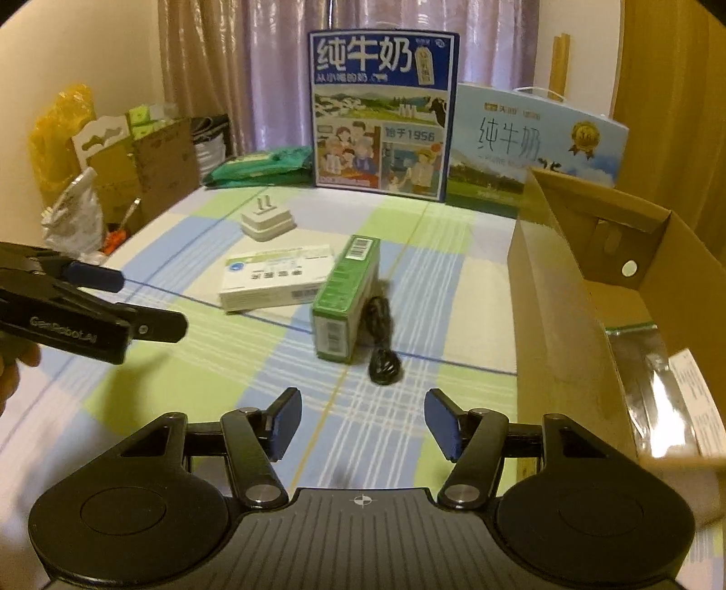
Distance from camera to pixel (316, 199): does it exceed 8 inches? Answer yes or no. Yes.
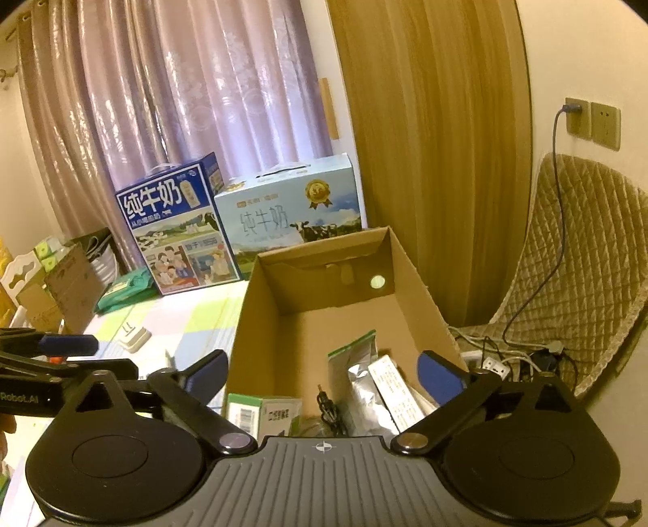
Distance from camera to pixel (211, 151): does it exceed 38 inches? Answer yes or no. Yes.
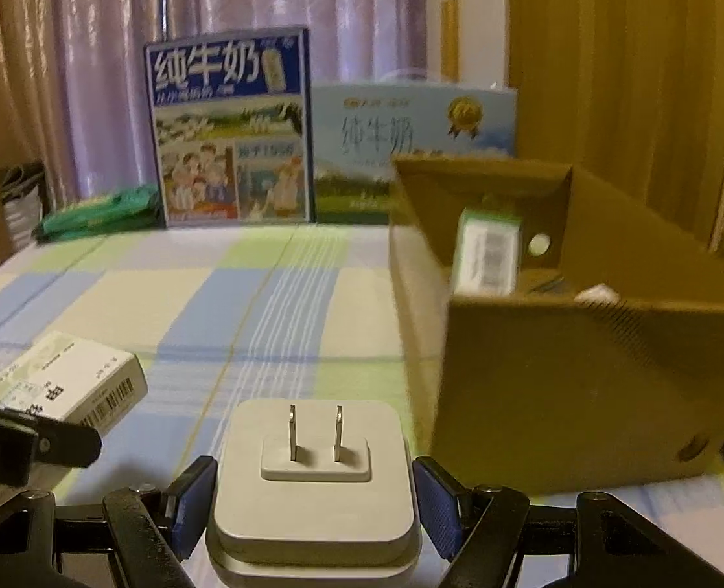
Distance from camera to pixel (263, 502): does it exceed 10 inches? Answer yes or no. No.
